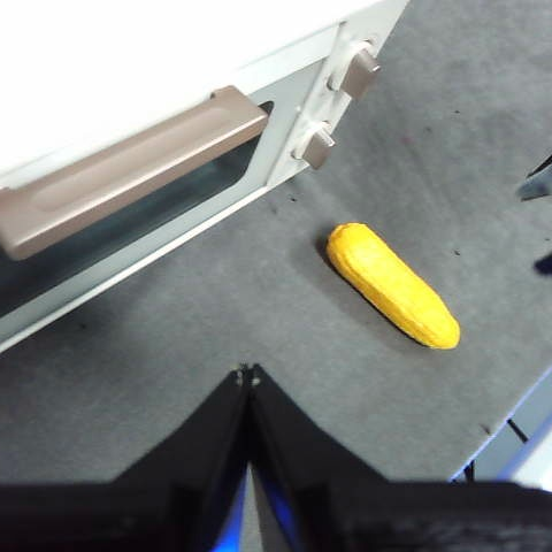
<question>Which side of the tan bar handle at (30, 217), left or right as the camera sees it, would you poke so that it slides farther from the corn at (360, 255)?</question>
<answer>right</answer>
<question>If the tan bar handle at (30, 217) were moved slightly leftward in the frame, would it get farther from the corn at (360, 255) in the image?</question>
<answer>yes</answer>
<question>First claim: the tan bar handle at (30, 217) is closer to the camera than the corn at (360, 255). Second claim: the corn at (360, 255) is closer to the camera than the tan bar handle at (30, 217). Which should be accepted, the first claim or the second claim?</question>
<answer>the first claim</answer>
